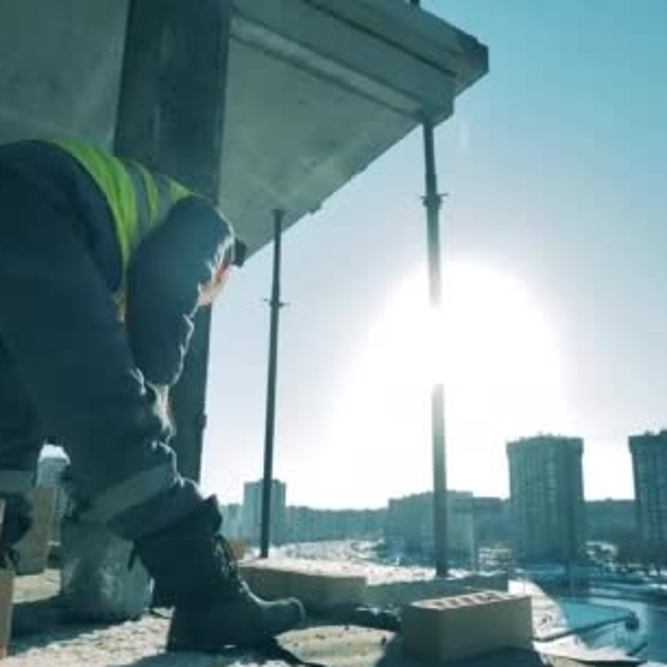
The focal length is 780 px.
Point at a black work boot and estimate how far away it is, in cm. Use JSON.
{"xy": [210, 589], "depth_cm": 155.9}
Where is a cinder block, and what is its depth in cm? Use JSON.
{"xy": [467, 626], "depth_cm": 165.8}
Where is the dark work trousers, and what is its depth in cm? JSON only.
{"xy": [40, 345], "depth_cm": 134.8}
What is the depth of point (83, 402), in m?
1.34
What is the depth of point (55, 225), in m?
1.40
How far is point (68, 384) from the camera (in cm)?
134.1
